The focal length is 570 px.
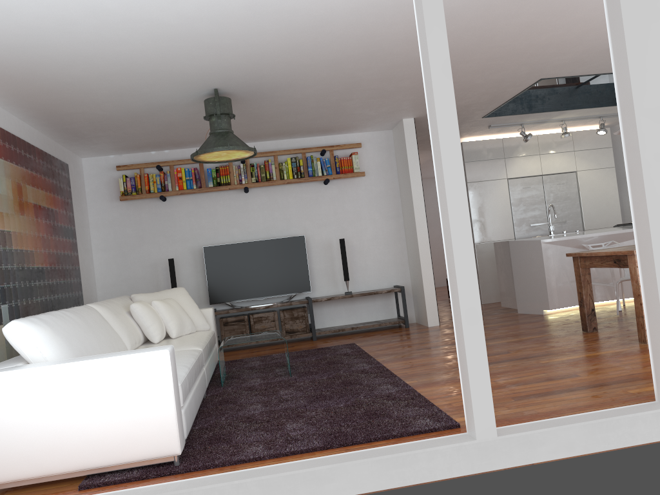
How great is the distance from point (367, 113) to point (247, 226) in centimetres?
205

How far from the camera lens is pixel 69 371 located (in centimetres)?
277

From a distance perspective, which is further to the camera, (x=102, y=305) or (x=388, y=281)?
(x=388, y=281)

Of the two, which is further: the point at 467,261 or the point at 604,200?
the point at 604,200

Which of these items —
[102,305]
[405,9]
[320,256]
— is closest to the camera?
[405,9]

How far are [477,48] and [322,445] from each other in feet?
11.1

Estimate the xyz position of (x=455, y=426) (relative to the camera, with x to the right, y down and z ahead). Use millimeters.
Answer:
(648, 924, 2954)

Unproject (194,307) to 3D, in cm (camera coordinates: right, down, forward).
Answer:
(-132, 58, 556)

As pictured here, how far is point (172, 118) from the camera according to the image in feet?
18.5

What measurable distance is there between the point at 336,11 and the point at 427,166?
7.77 metres

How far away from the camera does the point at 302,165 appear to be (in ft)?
23.1

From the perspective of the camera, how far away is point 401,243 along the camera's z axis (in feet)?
24.1

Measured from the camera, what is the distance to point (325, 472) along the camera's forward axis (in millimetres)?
2276

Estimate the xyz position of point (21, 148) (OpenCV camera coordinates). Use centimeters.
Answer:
(-270, -87, 501)

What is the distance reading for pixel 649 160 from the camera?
94.4 inches

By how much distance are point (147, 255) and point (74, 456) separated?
14.4 feet

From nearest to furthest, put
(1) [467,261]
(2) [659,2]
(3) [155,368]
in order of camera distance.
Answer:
(1) [467,261] < (2) [659,2] < (3) [155,368]

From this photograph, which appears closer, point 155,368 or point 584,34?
point 155,368

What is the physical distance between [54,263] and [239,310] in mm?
2092

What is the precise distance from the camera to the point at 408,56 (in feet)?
15.2

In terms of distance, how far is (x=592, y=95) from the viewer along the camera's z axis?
750 cm

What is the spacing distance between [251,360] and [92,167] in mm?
3167

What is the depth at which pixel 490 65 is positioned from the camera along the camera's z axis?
516cm
